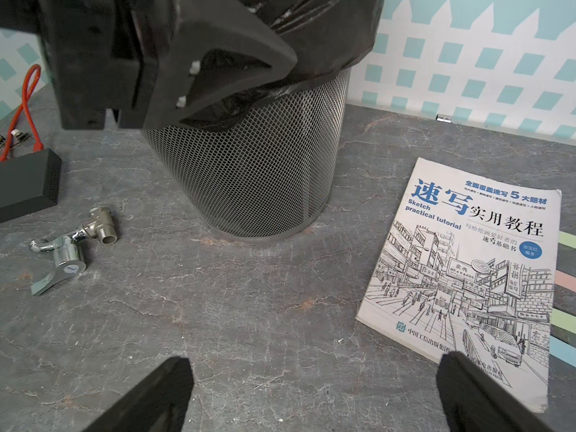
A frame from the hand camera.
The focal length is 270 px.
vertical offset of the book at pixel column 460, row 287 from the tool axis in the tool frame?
The gripper's vertical error to the book at pixel column 460, row 287, expressed in its own frame, is 0.131 metres down.
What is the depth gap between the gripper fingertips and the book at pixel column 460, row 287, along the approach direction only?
Roughly 0.211 metres.
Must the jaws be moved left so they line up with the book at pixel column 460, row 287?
no
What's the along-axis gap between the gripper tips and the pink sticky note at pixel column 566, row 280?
Roughly 0.218 metres ahead of the tips.
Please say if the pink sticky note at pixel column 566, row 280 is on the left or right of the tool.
Right, I think.
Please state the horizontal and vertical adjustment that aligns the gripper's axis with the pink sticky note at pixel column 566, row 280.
It's 0.324 metres right and 0.125 metres down in the gripper's frame.
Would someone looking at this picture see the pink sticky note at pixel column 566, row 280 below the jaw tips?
No.
